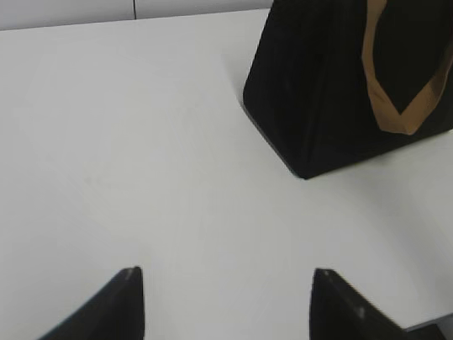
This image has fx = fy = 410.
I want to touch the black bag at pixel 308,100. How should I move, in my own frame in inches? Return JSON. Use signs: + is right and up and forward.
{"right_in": 3.4, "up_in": 0.2, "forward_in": 12.7}
